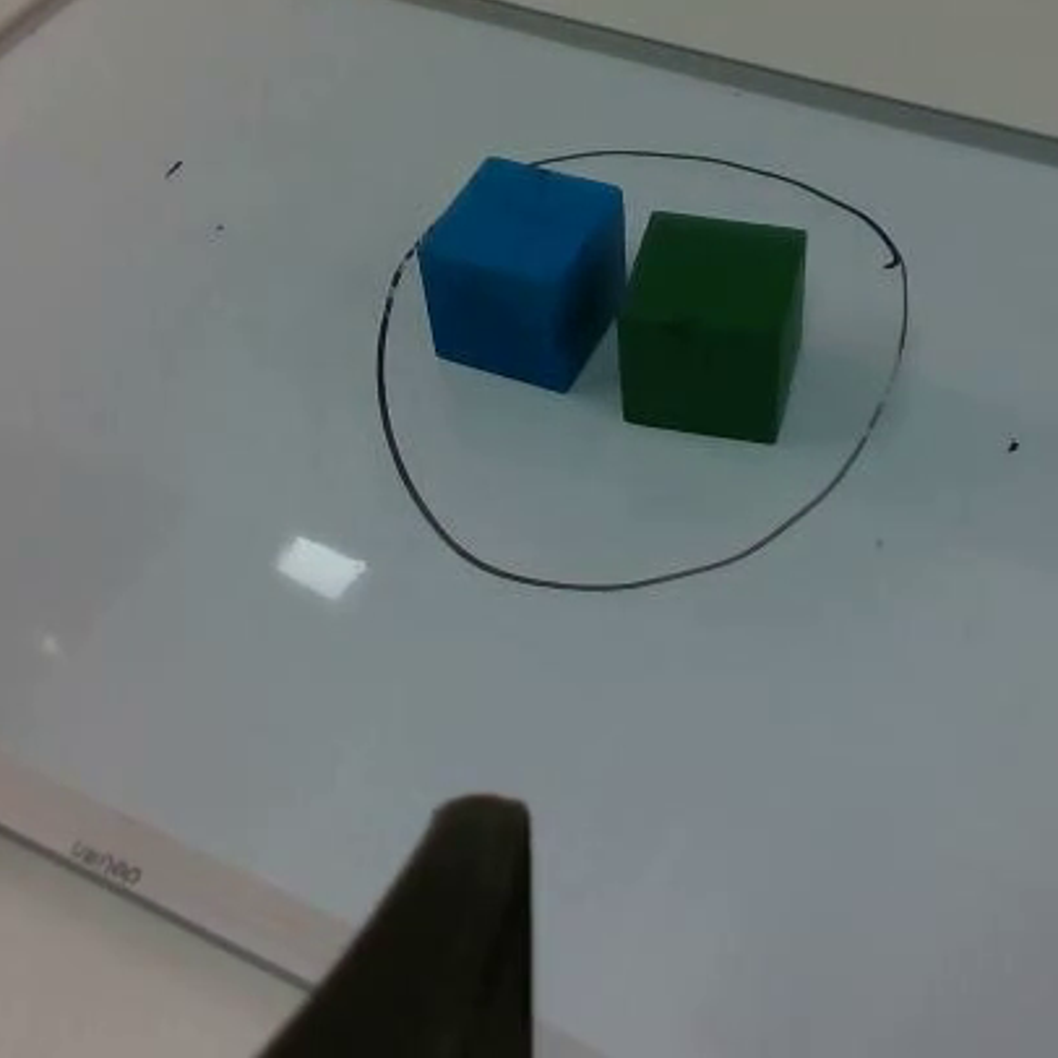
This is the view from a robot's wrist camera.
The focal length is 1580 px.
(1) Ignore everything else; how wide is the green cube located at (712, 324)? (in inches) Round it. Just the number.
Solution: 2
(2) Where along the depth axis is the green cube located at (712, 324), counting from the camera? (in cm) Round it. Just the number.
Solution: 47
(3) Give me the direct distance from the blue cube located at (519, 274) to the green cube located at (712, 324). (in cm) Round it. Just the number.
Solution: 6
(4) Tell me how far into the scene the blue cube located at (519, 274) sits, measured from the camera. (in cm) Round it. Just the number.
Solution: 49
